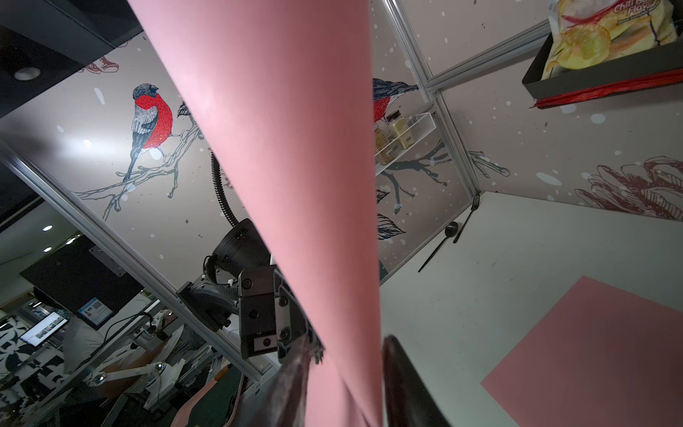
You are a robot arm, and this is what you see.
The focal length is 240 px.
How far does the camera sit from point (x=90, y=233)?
It's 61.8cm away.
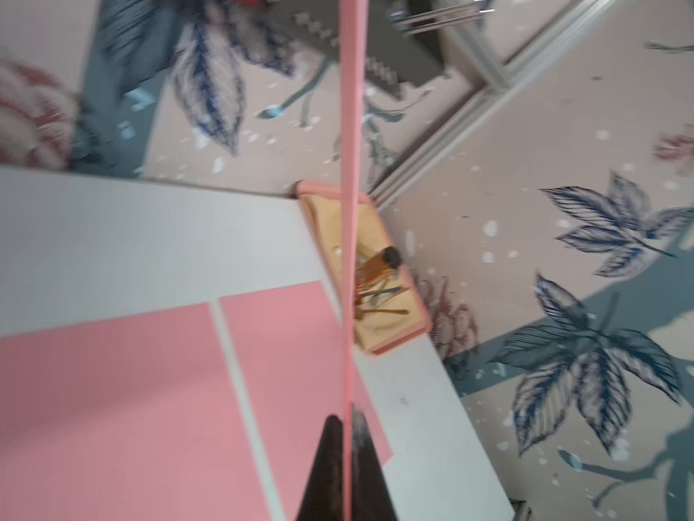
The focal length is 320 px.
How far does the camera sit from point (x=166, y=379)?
It's 36.3cm away.
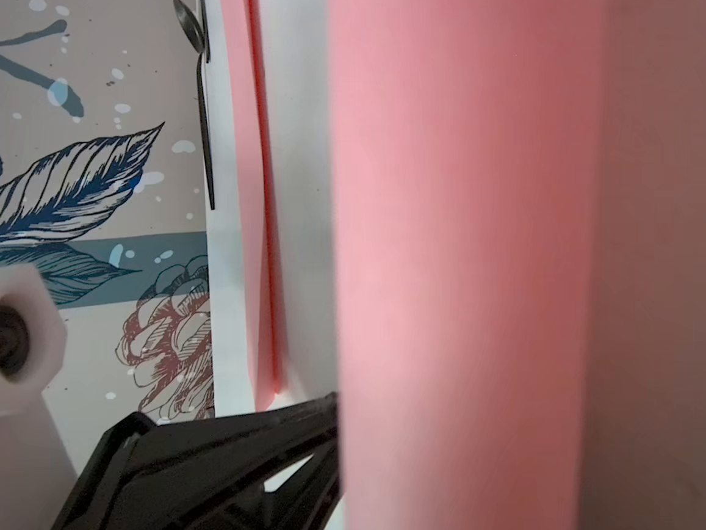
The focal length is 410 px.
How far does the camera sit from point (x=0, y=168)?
It's 55.7cm away.
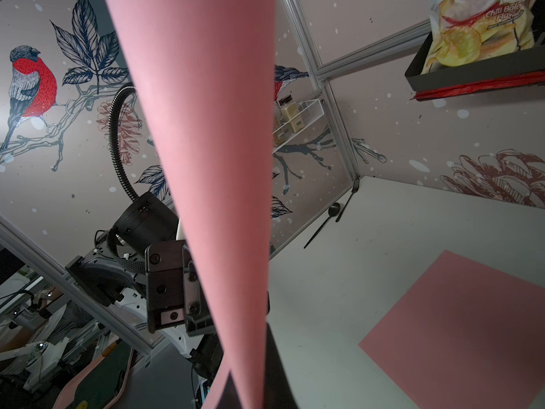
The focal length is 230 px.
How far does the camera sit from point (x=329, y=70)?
It's 77.4cm away.
